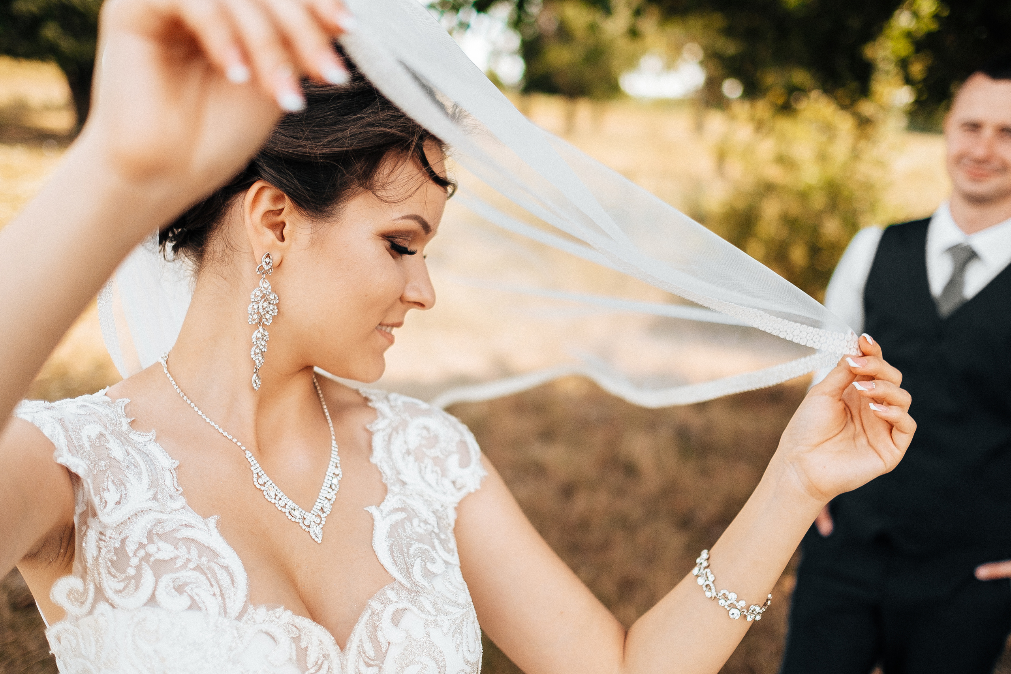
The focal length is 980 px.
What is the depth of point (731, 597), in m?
0.759
